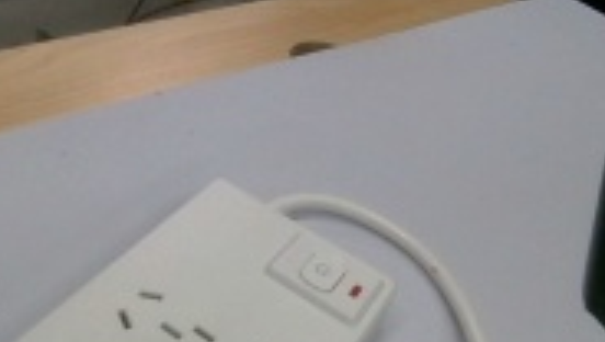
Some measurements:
So how far away from us is point 540,27 in this picture? Measure in m. Tell me briefly.
Close to 0.552 m.
For this image, determine the depth of point 484,14. Measure in m. Answer in a sentence.
That's 0.547 m.
Measure how far point 488,284 and point 540,27 are from each other. Measure in m. Tell me briefly.
Around 0.289 m.
Point 475,212 is how far from the camera? Measure in m. Tell me briefly.
Estimated at 0.364 m.
How far does point 419,4 lie from the point of view of this shot? Measure in m. Answer in a sentence.
It's roughly 0.582 m from the lens.
From the camera's point of view, is point 488,284 or point 577,172 farther away? Tell me briefly.
Looks like point 577,172.
